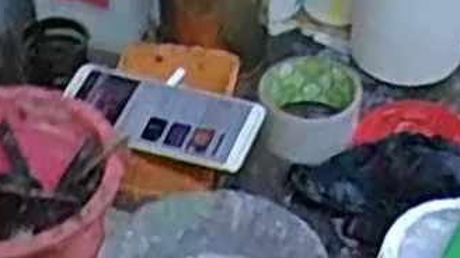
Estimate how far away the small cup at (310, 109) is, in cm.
87.2
